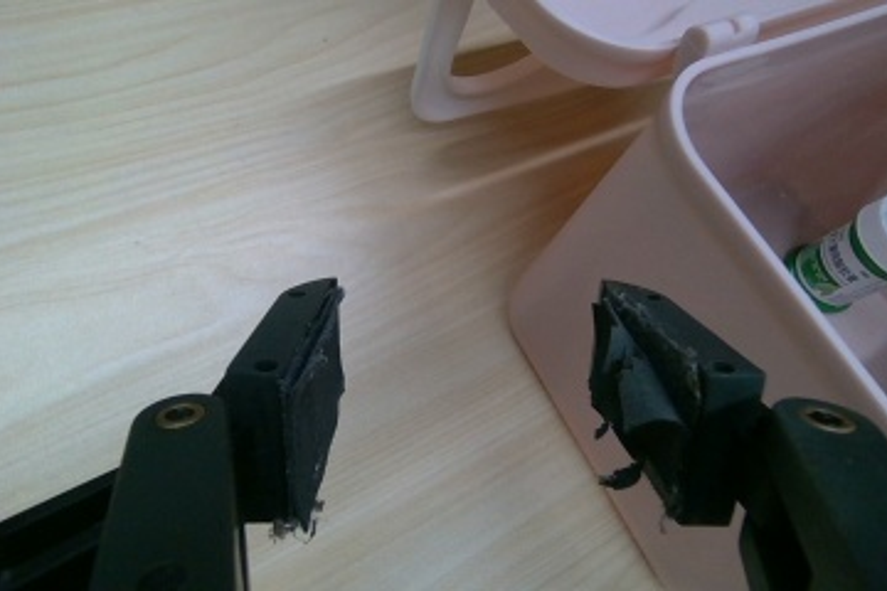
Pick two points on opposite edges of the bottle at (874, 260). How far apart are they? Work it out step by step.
Physical size ≈ 3.4 cm
Opposite edges: (855, 216), (885, 286)
Apparent size = √((885 − 855)² + (286 − 216)²) = 76 px
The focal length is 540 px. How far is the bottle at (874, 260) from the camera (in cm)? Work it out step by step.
Depth = focal length × physical size / apparent size = 540 × 3.4 / 76 = 24.2 cm
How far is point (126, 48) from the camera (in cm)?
25.1
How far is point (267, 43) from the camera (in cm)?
26.9
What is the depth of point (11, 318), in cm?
19.4
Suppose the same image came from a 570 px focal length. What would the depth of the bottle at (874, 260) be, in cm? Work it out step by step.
Depth = focal length × physical size / apparent size = 570 × 3.4 / 76 = 25.5 cm
